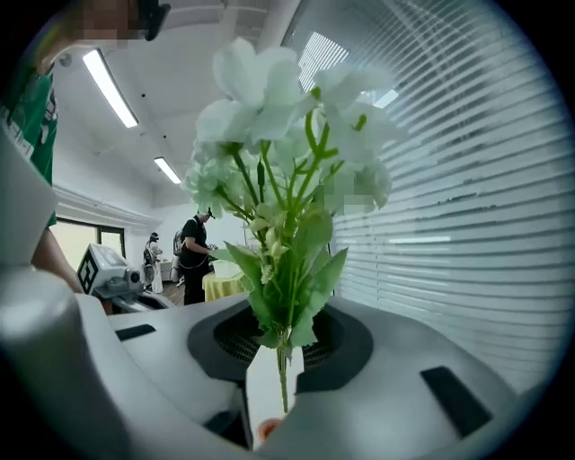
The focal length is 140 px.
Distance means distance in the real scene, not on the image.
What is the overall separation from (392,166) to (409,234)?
14.7cm

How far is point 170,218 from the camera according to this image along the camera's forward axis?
3306 millimetres

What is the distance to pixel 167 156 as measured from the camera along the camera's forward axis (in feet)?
7.251

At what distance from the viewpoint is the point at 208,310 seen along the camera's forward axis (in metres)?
0.066

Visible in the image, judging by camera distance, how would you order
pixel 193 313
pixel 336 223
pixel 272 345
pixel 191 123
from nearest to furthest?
pixel 193 313 → pixel 272 345 → pixel 336 223 → pixel 191 123

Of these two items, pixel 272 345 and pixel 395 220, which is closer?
pixel 272 345

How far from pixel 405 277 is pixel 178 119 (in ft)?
10.663

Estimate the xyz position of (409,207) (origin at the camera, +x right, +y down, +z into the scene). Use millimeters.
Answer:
(246, -37, 214)

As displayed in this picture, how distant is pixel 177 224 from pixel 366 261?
14.737 feet

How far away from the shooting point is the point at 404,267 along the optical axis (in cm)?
22.7

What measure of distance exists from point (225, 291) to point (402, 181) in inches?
67.94

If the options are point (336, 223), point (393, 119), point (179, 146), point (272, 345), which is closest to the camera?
point (272, 345)

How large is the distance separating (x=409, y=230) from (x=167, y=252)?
15.666 feet

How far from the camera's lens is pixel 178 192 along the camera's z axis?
131.82 inches

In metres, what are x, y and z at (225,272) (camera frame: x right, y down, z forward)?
(-0.742, 0.572, 1.522)

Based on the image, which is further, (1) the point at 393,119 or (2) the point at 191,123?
(2) the point at 191,123

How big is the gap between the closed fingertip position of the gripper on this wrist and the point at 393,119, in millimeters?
378

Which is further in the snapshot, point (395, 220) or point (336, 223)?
point (336, 223)

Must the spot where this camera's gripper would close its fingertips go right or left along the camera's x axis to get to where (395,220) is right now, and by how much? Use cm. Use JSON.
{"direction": "right", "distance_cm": 24.4}

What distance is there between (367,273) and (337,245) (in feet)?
0.440

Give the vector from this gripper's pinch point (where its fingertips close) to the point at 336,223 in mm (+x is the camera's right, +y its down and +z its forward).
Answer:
(172, -62, 319)

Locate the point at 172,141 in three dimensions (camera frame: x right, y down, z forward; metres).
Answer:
(-2.256, -1.687, 1.969)

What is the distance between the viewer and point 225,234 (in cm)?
403.1

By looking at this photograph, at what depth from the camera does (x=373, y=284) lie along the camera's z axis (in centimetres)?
30.3

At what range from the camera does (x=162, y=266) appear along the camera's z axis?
3.012 m

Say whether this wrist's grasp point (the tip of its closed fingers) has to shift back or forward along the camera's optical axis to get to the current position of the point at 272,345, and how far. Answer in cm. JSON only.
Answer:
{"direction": "back", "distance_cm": 2.6}

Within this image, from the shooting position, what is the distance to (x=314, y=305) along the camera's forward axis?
0.074m
